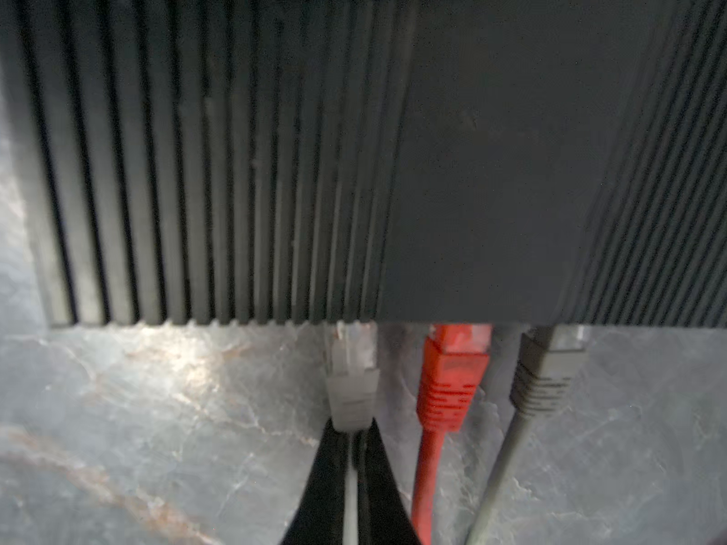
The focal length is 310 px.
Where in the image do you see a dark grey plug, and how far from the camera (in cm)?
(544, 377), 8.4 cm

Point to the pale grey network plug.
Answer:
(352, 377)

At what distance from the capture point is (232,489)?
0.316ft

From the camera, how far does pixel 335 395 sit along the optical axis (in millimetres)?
79

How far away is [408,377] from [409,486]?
0.044 meters

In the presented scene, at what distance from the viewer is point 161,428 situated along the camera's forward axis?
84 mm

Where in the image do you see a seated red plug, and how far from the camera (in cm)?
(452, 377), 8.1 cm

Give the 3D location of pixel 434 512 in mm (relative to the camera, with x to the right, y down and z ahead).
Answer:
(26, 85, 121)

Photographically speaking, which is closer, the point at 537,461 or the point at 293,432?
the point at 293,432

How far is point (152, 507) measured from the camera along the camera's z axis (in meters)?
0.092

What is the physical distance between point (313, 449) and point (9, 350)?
8.2 cm

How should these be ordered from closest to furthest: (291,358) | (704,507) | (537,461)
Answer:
(291,358) < (537,461) < (704,507)

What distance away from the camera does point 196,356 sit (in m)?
0.079

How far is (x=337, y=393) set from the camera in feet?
0.258

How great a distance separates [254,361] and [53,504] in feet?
0.228

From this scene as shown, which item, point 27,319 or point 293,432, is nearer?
point 27,319

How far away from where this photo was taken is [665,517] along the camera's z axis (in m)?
0.160

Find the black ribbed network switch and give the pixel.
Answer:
(472, 165)

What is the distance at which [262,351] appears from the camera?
83mm

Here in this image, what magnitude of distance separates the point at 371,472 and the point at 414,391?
32mm

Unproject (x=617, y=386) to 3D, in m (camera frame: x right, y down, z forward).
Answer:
(0.093, 0.039, 0.120)
